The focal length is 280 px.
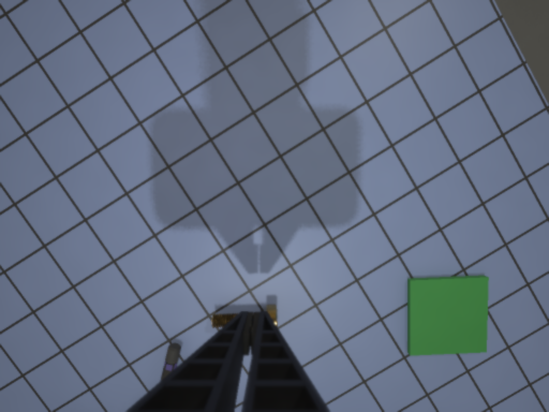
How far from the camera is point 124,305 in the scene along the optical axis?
0.170 m

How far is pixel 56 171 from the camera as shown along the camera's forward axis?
163 mm

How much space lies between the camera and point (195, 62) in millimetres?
159

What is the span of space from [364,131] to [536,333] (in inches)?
6.45

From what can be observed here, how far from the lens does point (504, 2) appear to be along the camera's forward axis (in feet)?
0.523

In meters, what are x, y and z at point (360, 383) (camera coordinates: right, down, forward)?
(0.053, 0.110, 0.176)

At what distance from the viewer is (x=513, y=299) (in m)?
0.173

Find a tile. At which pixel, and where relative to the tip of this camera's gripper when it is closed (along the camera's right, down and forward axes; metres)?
(447,314), offset (0.112, 0.012, 0.038)

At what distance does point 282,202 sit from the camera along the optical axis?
0.166 metres

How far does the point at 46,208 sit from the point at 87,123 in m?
0.055

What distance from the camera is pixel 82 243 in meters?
0.166

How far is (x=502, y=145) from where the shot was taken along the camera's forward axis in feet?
0.541

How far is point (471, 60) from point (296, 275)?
0.518ft

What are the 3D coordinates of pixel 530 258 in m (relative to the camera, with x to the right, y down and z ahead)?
(0.154, 0.031, 0.171)

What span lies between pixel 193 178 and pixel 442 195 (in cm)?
14.6

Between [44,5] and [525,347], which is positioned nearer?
[44,5]
